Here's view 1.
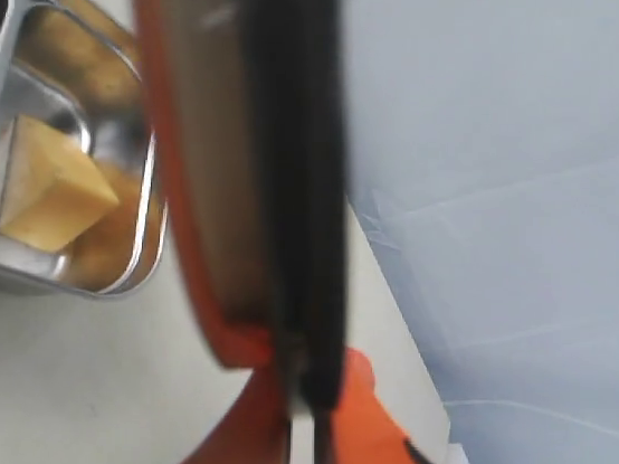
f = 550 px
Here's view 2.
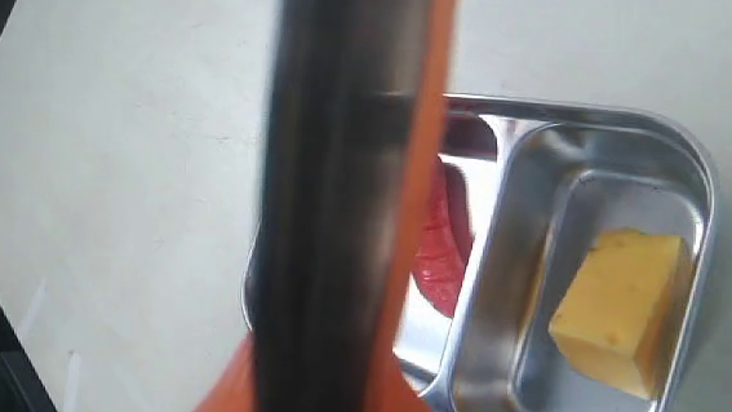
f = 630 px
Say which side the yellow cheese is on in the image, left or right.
Right.

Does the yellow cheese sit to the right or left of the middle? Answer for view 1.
Left.

